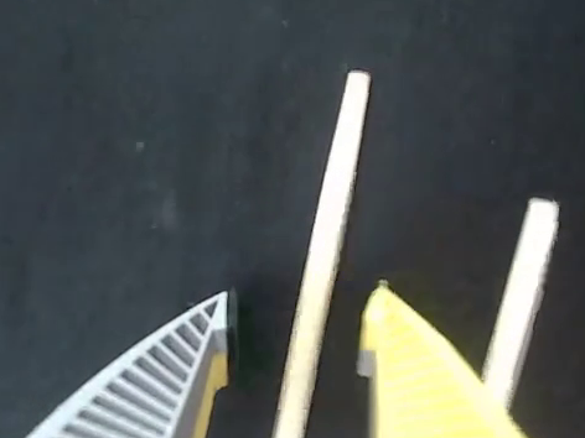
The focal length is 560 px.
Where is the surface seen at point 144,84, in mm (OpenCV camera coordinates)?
(-35, -32, 133)

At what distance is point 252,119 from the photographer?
0.436ft

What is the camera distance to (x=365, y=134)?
0.432 feet

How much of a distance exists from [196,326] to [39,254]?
1.96 inches

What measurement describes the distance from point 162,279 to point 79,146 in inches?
1.51

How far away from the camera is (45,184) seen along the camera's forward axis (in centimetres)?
13.7

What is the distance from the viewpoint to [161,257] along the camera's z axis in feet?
0.449

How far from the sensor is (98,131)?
135mm

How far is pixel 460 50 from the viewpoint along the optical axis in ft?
0.423

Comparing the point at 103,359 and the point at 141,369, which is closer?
the point at 141,369

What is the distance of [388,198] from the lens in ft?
0.436

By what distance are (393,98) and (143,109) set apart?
5.9 cm

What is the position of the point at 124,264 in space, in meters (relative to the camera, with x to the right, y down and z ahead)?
(-0.042, 0.011, 0.138)

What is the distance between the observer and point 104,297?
0.455ft

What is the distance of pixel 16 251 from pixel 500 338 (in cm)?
11.9

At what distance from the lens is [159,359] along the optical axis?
106mm

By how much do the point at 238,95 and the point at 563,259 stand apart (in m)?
0.083

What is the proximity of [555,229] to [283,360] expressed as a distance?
0.230ft

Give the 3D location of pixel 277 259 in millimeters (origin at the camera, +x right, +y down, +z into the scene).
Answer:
(-4, 10, 136)
